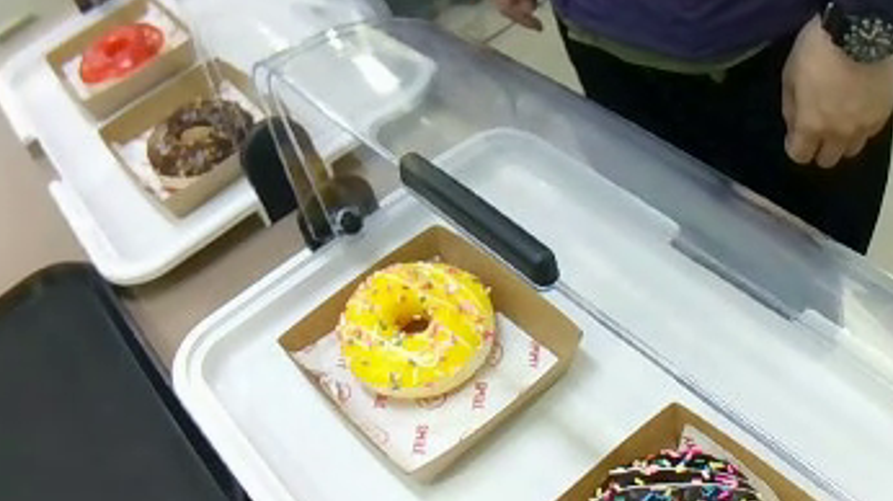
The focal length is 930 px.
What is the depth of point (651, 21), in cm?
68.3
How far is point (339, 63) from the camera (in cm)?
58.9
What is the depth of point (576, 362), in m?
0.549
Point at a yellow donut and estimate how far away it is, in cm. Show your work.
Position in the image: (419, 324)
Edge pixels: (339, 336), (493, 325)
Size in the image = √((493 - 339)² + (336 - 325)²) = 154 px
Real size ≈ 9.3 cm
Distance = focal length × real size / size in the image = 930 × 9.3 / 154 = 56.2 cm
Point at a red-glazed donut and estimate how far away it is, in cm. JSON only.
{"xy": [120, 47], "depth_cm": 86.5}
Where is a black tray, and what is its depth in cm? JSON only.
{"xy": [29, 460], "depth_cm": 56.1}
